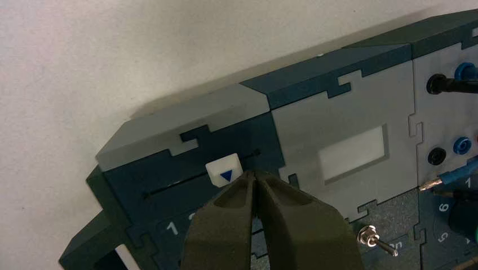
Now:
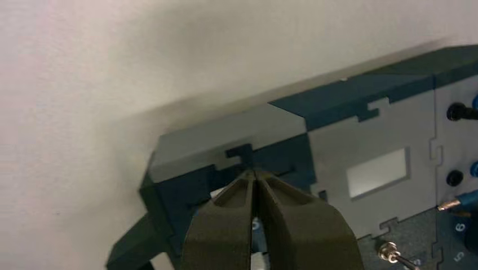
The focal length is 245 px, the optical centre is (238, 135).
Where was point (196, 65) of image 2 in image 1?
[159, 45]
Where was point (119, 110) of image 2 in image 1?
[79, 96]
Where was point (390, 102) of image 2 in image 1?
[364, 76]
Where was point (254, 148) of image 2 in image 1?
[212, 129]
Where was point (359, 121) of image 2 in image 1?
[329, 97]
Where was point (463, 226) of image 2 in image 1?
[447, 206]
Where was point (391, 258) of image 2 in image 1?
[369, 242]
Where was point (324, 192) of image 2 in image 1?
[294, 175]
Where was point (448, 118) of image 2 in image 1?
[428, 91]
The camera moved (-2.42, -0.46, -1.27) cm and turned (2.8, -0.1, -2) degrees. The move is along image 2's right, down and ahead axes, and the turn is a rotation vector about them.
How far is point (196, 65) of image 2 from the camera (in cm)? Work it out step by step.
Match in image 1: (159, 45)
Lens distortion: small
Corrected for the turn = (159, 45) rotated by (-2.8, 0.1, 2) degrees = (164, 56)
Parallax in x = 164 - 196 = -32 px
Pixels from centre = 164 - 238 = -74 px
Depth = (focal length * move right - pixels from centre * move ahead) / parallax = (245 * (-2.42) - (-74) * (-1.27)) / (-32) = (-592.9 - 93.98) / (-32) = -686.88 / (-32) = 21.5 cm
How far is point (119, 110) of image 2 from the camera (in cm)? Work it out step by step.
Match in image 1: (79, 96)
Lens distortion: small
Corrected for the turn = (79, 96) rotated by (-2.8, 0.1, 2) degrees = (82, 103)
Parallax in x = 82 - 119 = -37 px
Pixels from centre = 82 - 238 = -156 px
Depth = (focal length * move right - pixels from centre * move ahead) / parallax = (245 * (-2.42) - (-156) * (-1.27)) / (-37) = (-592.9 - 198.12) / (-37) = -791.02 / (-37) = 21.4 cm
